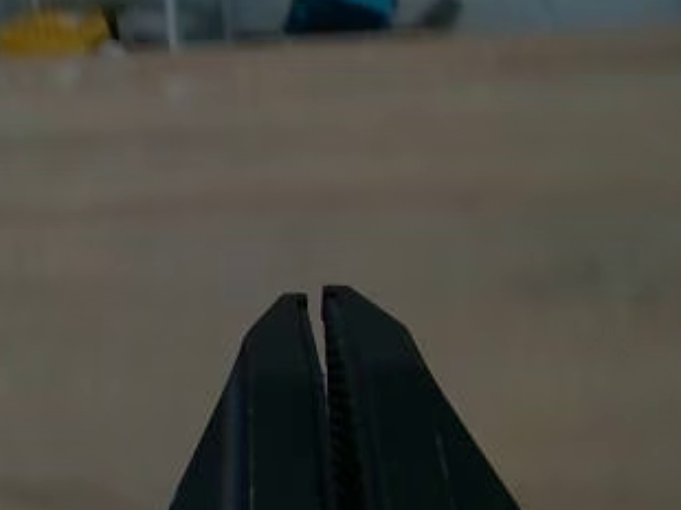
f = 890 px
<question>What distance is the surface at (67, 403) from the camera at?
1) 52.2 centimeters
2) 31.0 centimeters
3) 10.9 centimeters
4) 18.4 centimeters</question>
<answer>2) 31.0 centimeters</answer>
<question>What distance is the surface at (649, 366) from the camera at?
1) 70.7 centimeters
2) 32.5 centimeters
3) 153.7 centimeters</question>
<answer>2) 32.5 centimeters</answer>
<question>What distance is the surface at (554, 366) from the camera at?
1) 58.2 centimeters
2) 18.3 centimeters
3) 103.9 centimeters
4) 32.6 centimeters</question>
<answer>4) 32.6 centimeters</answer>
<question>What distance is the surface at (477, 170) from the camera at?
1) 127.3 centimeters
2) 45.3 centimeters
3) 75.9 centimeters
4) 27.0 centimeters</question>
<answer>2) 45.3 centimeters</answer>
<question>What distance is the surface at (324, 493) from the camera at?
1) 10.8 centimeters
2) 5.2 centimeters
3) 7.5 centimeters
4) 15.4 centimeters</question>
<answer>3) 7.5 centimeters</answer>
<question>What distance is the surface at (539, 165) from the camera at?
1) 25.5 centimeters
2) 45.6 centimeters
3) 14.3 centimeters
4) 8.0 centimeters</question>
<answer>2) 45.6 centimeters</answer>
